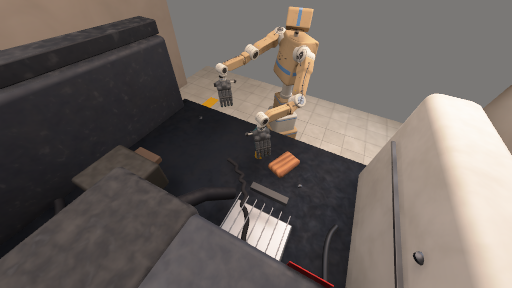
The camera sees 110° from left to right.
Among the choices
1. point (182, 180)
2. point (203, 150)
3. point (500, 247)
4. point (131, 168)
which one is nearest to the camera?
point (500, 247)

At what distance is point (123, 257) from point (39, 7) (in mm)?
2439

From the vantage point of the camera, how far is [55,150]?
108.7 cm

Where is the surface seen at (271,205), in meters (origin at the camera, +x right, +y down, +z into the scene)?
(0.107, 0.426, 1.252)

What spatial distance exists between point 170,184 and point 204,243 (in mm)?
850

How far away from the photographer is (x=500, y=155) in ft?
2.04

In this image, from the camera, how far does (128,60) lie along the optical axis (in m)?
1.27

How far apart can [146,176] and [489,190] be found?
1.38 m

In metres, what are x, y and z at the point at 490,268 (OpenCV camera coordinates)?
(0.526, 0.279, 0.405)

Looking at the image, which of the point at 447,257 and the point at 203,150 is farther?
the point at 203,150

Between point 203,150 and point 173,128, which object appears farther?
point 173,128

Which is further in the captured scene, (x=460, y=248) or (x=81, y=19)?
(x=81, y=19)

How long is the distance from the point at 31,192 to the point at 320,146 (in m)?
2.76

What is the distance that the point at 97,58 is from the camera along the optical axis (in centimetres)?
113.6

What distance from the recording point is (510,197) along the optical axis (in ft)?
1.69

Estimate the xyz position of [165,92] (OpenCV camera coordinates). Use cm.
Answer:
(-83.1, -47.3, 166.1)

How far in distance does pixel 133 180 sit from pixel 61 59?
0.90 m

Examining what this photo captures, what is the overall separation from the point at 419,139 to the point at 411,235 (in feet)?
1.44

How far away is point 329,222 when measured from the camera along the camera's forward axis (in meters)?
1.19

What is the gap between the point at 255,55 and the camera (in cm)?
153.5

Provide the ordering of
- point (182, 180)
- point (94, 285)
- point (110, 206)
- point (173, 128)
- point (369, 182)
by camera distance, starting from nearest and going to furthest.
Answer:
point (94, 285) < point (110, 206) < point (369, 182) < point (182, 180) < point (173, 128)

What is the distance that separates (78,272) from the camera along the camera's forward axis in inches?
20.76

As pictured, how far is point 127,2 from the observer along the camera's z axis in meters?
2.20
